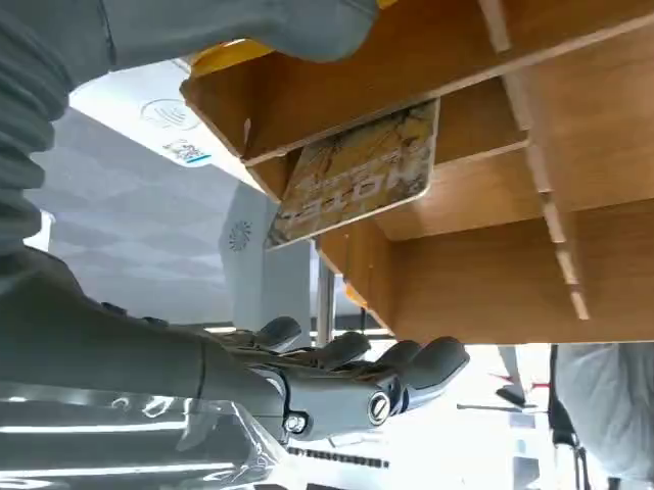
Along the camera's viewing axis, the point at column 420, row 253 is 24.2 cm out.
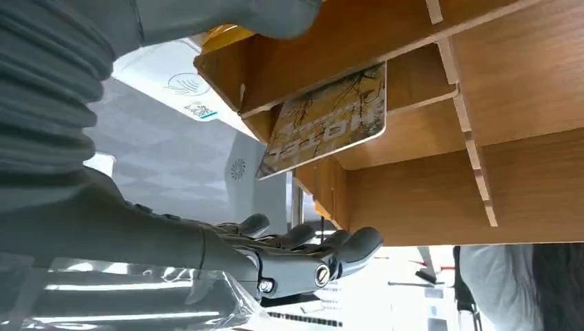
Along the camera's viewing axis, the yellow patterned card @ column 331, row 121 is 10.6 cm out.
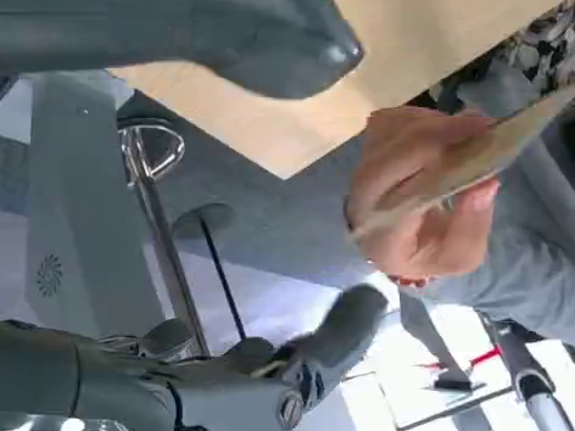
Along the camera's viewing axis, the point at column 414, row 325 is 348.3 cm out.
